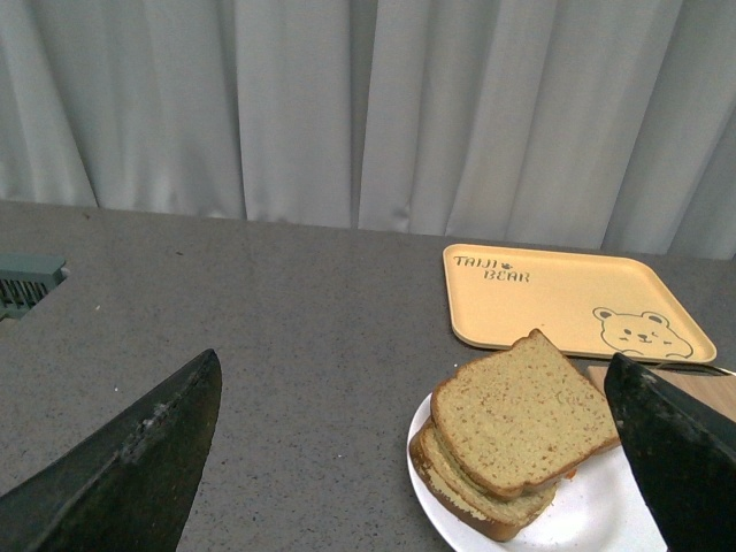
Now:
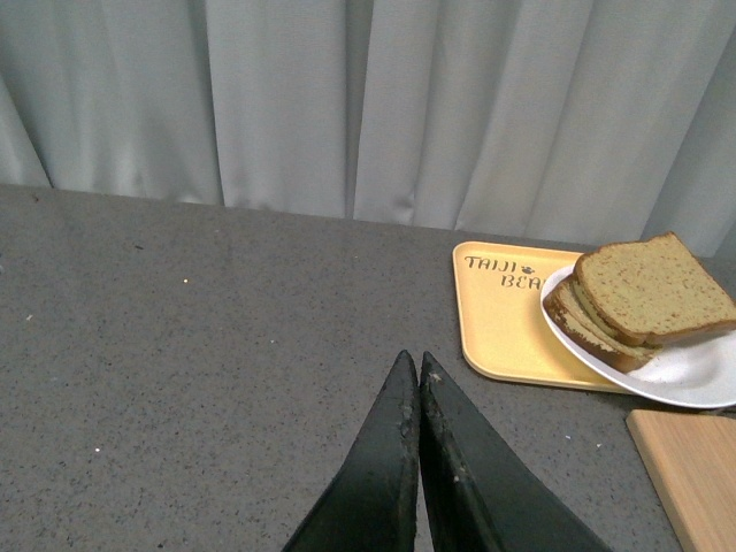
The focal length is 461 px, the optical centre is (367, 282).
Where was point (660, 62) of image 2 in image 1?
[605, 93]
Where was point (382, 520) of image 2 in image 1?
on the gripper
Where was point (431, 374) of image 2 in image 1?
on the gripper
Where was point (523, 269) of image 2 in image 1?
[503, 265]
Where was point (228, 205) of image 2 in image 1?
[250, 219]
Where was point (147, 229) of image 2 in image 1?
[184, 239]
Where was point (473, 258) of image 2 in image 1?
[460, 257]
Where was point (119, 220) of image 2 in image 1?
[158, 232]
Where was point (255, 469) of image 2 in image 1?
[291, 412]
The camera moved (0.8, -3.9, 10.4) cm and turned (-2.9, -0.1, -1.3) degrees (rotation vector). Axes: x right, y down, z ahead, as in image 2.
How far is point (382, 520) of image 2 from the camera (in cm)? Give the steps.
Match in image 1: it moves with the camera, so can't triangulate
Depth ~ 5.7 cm
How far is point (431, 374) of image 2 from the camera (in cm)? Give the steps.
Match in image 1: it moves with the camera, so can't triangulate
Depth ~ 8.8 cm
